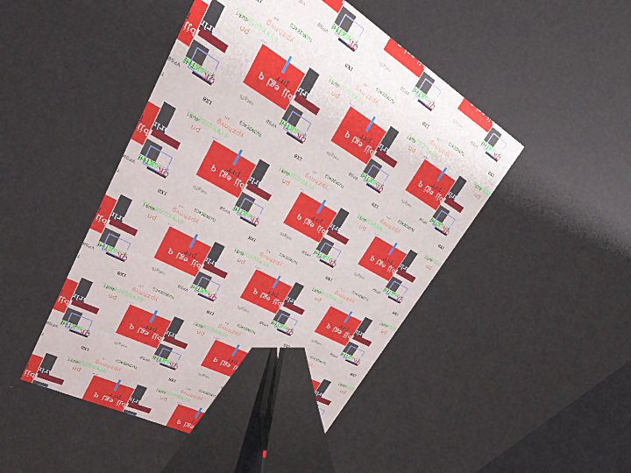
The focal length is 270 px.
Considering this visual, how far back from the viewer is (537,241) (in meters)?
0.200

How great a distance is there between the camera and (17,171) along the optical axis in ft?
0.484

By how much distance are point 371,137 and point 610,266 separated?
0.222 m

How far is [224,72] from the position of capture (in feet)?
0.487

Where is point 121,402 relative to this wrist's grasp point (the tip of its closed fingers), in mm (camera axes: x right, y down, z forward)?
(-122, 70, 90)

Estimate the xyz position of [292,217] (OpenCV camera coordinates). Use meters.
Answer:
(-0.015, -0.012, 0.173)

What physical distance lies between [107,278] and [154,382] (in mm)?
80

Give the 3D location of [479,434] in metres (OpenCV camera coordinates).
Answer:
(0.146, 0.177, 0.241)

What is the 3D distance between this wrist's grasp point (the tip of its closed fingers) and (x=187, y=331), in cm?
11.3

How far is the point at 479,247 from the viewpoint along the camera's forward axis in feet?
0.641

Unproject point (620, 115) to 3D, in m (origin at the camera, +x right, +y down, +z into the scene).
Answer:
(0.207, -0.083, 0.185)

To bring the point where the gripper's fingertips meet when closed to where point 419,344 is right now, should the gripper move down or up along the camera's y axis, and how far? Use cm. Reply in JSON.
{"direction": "down", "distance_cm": 3.8}

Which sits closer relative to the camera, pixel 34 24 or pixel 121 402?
pixel 34 24

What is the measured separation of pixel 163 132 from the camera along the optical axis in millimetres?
152

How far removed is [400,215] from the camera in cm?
18.2

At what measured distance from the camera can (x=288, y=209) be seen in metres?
0.171

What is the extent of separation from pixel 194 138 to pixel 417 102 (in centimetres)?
13.5

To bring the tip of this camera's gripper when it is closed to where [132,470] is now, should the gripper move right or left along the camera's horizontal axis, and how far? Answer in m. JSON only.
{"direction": "left", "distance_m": 0.124}

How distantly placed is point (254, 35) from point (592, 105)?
0.221 meters

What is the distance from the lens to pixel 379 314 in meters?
0.198

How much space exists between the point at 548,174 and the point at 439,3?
13.3 centimetres

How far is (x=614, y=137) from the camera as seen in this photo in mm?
188

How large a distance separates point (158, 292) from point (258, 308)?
6.4cm
